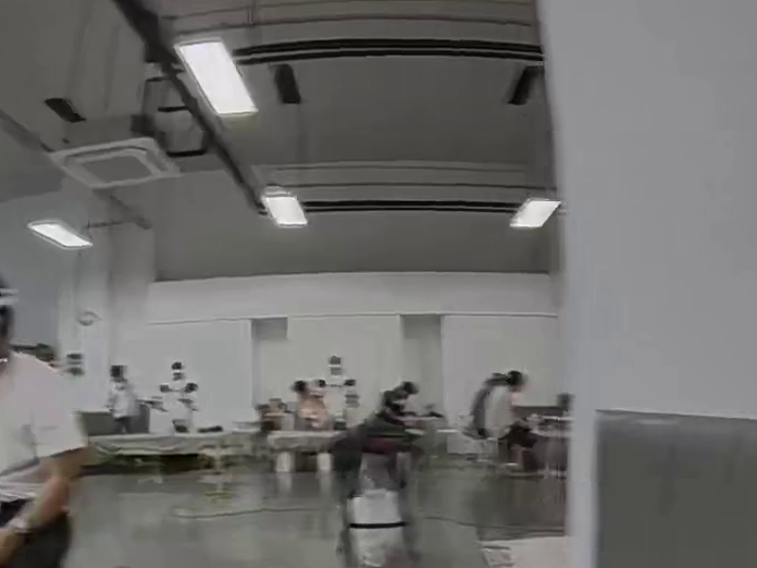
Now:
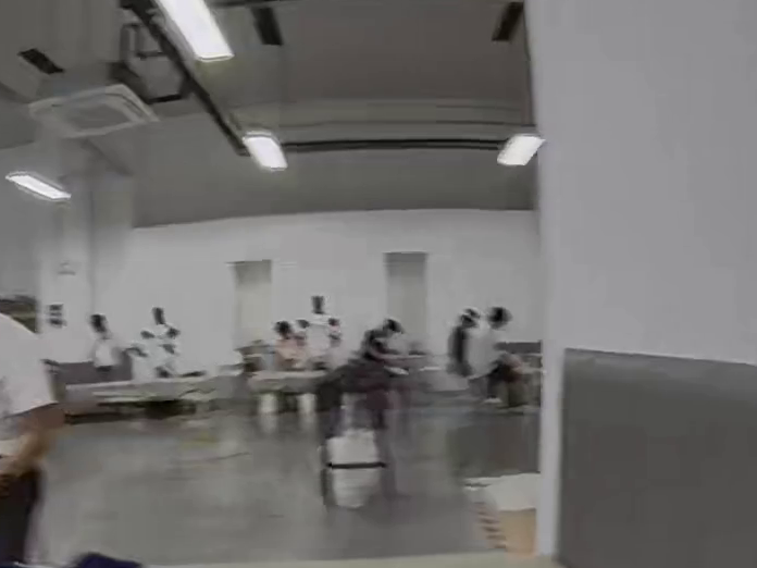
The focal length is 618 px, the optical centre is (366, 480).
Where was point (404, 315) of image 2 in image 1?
[420, 376]
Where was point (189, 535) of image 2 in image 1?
out of view
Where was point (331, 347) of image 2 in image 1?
[348, 407]
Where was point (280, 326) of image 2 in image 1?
[297, 385]
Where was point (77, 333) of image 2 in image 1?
[96, 383]
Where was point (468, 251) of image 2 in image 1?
[483, 314]
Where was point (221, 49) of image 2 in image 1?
[241, 106]
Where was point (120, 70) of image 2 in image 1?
[142, 122]
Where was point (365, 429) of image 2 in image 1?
[386, 489]
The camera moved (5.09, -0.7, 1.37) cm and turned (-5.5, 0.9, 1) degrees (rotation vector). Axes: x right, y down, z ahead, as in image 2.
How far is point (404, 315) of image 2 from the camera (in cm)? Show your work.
In image 1: (420, 376)
Lens distortion: small
Without the rotation = (420, 376) rotated by (5.5, -0.9, -1) degrees = (409, 313)
Disparity in x = 409 − 404 = 5 px, too small to triangulate
Depth ≈ 764.3 cm
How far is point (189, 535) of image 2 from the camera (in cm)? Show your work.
In image 1: out of view, so can't triangulate
Depth ≈ 304.1 cm
